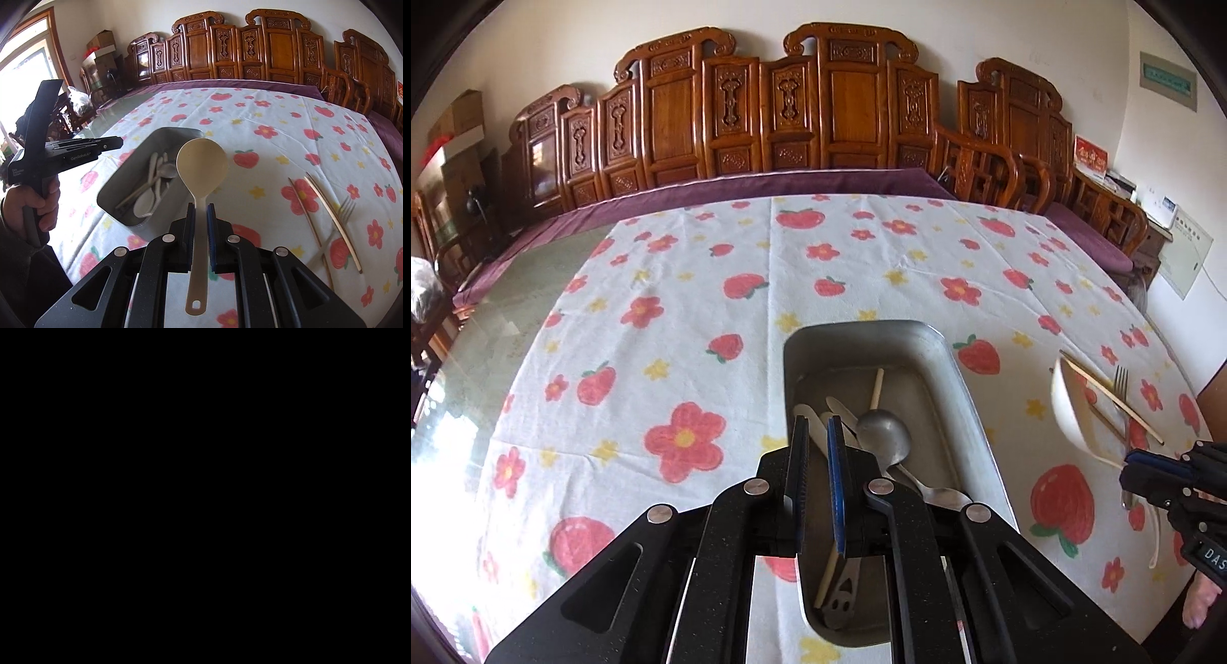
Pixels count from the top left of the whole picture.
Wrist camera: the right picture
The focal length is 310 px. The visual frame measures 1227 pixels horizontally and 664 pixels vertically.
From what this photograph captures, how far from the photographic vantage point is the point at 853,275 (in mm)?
370

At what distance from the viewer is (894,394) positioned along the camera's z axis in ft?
0.832

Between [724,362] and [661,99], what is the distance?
4.054 ft

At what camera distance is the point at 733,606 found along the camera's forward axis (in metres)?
0.041

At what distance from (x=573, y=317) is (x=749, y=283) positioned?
9.74 inches

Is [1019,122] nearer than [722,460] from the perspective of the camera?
No

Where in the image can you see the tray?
(947,358)

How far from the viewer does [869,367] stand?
0.873 ft

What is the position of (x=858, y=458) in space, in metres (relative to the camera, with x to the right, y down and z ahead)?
(0.012, 0.035, 0.093)

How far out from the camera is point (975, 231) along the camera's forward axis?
1.584 ft

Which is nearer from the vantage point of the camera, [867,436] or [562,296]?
[867,436]

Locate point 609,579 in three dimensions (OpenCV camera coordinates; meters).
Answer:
(-0.046, 0.051, 0.043)

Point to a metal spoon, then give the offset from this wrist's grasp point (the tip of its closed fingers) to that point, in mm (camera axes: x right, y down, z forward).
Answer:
(883, 435), offset (48, 29, 91)

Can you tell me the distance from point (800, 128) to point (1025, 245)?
0.920 metres

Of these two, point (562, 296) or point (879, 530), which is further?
point (562, 296)

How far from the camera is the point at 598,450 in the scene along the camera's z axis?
209mm

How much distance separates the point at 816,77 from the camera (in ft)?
2.775

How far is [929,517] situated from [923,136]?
52.52 inches

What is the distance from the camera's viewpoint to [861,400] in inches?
9.76

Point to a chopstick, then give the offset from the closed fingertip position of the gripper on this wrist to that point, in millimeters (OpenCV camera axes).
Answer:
(877, 388), offset (48, -1, 122)

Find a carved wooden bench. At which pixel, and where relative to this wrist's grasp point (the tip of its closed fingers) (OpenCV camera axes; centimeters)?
[768, 113], offset (-18.5, -90.4, 78.7)
